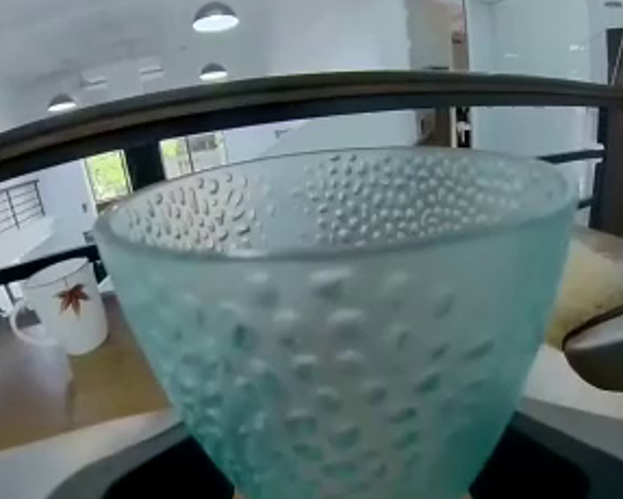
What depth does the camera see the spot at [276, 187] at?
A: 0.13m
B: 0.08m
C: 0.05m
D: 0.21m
A
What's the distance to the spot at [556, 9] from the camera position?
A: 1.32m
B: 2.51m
B
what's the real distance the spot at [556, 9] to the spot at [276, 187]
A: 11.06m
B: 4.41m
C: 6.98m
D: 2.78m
B
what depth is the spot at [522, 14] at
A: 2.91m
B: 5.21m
A
